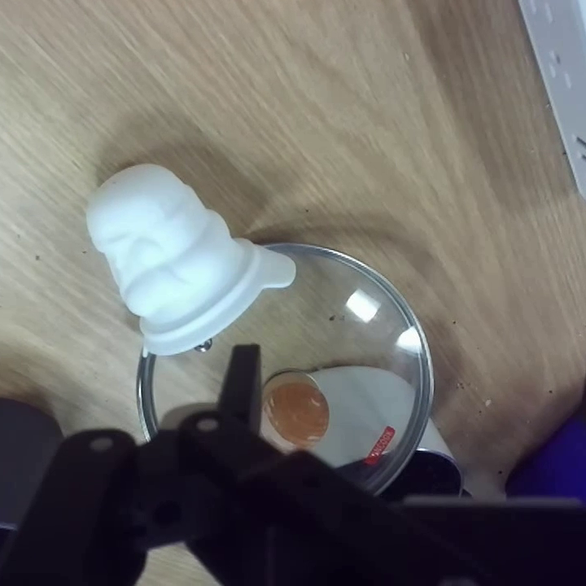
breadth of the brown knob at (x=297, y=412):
1.2in
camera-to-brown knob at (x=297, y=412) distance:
12.0in
